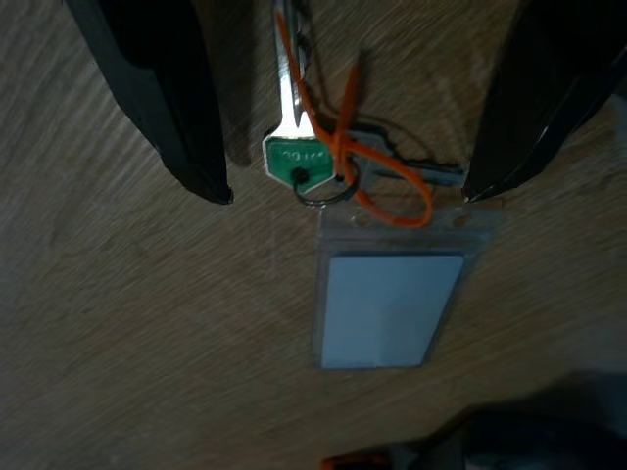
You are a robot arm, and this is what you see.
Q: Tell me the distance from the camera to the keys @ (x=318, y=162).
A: 11.0 centimeters
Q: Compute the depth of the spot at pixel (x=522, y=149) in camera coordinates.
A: 7.9 centimeters
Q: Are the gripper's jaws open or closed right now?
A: The jaws are open, with a wide gap between them.
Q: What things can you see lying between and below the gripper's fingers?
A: There are keys on a ring, an orange tie, a clear plastic holder with a pale card in it, and a dark object near the bottom right.
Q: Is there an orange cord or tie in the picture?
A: Yes, there is.
